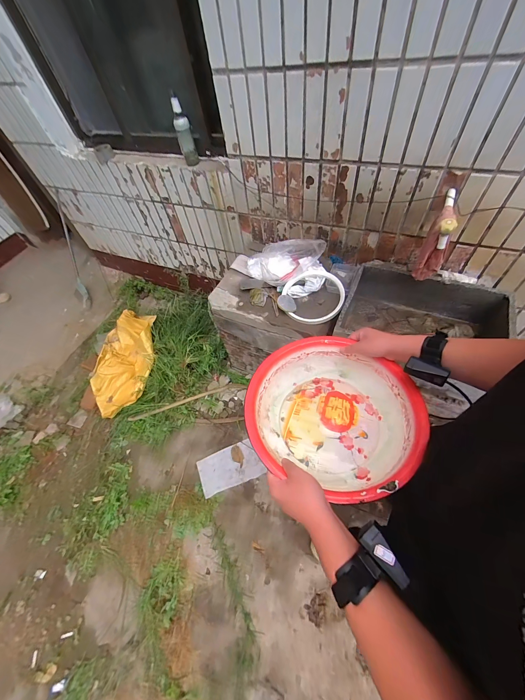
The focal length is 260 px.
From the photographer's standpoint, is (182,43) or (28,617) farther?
(28,617)

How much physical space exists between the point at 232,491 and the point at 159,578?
461 mm

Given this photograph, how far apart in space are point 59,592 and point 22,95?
7.758 feet

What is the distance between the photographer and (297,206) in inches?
46.51

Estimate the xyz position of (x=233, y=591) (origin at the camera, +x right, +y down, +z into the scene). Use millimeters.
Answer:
(-125, 1030, 1131)

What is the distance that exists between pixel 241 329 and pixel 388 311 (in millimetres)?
709

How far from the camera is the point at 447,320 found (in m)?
1.145

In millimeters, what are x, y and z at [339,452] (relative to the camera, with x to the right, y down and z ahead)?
(165, 221, 570)

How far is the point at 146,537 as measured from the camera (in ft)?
4.204

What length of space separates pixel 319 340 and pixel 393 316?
0.756 metres

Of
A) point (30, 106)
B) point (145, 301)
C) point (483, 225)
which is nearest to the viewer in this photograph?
point (483, 225)

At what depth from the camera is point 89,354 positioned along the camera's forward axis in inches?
74.95

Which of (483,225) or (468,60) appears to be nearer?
(468,60)

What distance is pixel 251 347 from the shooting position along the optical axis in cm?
144.6

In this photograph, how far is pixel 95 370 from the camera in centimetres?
176.5

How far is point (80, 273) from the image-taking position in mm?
2071

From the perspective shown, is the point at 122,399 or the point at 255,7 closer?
the point at 255,7

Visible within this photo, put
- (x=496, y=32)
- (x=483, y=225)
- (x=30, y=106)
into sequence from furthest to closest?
(x=30, y=106) → (x=483, y=225) → (x=496, y=32)

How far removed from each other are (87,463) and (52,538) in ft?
1.161

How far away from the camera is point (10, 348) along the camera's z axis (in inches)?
74.72

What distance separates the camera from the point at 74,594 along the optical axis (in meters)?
1.198

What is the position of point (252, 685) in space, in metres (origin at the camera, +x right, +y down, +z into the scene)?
(-0.036, 1.225, 0.969)

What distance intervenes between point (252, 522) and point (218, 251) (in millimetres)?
1499
